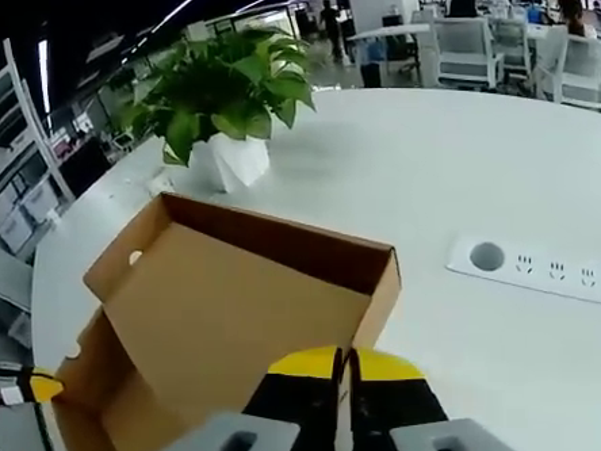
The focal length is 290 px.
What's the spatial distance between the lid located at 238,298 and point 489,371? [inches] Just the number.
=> 8.6
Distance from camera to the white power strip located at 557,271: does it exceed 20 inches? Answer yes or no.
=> no
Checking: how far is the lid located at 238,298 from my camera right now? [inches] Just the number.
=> 8.4
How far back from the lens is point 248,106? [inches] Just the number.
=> 17.0
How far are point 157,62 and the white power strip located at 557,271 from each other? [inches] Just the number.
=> 22.4
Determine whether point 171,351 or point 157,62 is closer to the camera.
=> point 171,351
